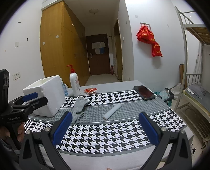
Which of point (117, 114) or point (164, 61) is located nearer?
point (117, 114)

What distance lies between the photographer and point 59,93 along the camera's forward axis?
390 millimetres

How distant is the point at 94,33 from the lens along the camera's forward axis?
3.157 meters

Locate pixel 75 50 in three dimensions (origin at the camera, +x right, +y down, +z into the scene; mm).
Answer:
(-833, -1077, 1958)

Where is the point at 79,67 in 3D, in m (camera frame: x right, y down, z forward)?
(-0.786, -0.676, 2.326)

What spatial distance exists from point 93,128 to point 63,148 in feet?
0.422

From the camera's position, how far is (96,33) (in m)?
3.171

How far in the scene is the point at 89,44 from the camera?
132.96 inches

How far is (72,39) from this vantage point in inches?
66.38

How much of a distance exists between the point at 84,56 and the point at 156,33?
9.146 ft

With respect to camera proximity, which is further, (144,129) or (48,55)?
(48,55)

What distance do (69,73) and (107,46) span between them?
105.65 inches

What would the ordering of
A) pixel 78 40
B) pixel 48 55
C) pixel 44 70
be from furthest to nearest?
pixel 78 40 → pixel 44 70 → pixel 48 55

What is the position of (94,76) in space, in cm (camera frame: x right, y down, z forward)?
(-49.9, -57.7, 374.2)

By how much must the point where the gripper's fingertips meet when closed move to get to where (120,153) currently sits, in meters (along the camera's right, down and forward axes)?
(0.040, 0.135, 0.029)

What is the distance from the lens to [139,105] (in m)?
0.340

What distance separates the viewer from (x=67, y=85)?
147.7 cm

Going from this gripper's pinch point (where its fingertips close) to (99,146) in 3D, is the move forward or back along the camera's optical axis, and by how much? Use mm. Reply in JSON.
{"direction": "forward", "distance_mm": 58}

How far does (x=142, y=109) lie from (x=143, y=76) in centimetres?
124.7

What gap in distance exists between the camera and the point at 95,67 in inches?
151.89

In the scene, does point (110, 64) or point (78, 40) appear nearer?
point (78, 40)

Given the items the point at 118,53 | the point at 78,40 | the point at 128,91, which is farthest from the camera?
the point at 118,53

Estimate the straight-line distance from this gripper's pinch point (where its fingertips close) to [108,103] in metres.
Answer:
0.264

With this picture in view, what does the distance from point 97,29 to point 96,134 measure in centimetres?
417.3

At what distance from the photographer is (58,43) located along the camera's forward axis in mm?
1168

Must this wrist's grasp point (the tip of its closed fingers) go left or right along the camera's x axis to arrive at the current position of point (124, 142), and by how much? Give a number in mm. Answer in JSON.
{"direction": "right", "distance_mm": 55}

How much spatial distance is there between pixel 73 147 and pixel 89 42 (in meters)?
4.039
